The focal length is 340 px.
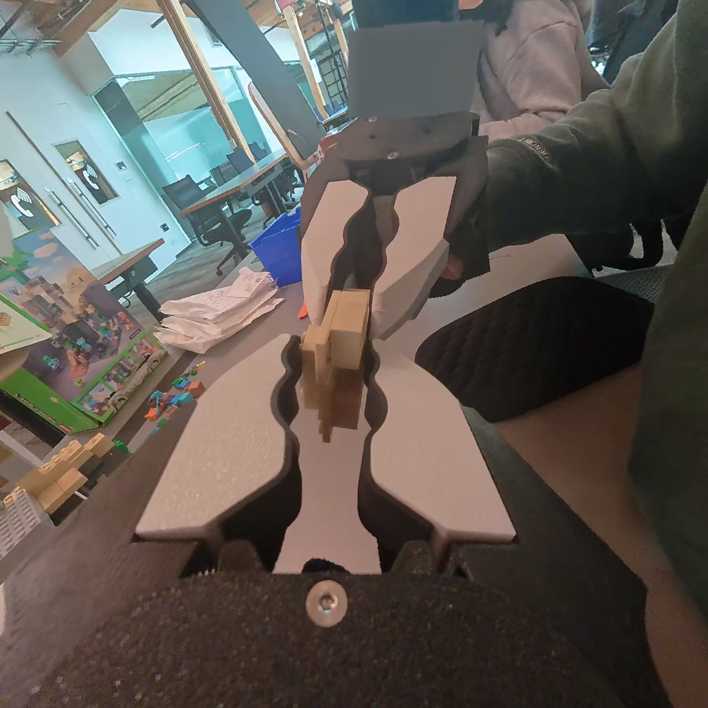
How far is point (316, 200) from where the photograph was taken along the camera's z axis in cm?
18.3

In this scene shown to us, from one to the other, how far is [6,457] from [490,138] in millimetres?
937

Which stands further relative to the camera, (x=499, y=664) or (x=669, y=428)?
(x=669, y=428)

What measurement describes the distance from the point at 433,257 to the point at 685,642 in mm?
196

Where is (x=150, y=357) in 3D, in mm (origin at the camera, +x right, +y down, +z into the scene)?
(-377, 7, 606)

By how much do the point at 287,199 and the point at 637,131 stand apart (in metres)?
4.710

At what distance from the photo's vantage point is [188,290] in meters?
3.915

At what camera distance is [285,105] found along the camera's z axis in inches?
40.29

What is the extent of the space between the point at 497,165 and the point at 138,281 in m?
2.197

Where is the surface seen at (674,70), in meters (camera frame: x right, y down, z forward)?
(0.212, -0.188, 0.251)

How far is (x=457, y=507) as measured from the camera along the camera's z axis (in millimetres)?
67

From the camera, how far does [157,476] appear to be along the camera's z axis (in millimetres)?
68

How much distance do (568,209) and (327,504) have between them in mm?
311

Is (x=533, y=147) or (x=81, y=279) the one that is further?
(x=81, y=279)

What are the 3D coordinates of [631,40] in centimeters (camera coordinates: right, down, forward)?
(65.5, -74.3, 89.2)

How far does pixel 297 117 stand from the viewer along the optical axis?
1.056 metres

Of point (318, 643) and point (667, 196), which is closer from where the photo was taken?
point (318, 643)

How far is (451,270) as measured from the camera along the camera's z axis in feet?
0.603

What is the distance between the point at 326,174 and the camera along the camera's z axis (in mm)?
193

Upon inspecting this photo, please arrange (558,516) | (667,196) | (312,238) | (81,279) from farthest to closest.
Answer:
1. (81,279)
2. (667,196)
3. (312,238)
4. (558,516)

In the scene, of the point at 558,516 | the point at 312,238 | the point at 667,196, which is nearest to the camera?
the point at 558,516

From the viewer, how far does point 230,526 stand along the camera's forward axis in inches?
2.39

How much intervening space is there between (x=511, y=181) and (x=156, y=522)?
1.010ft
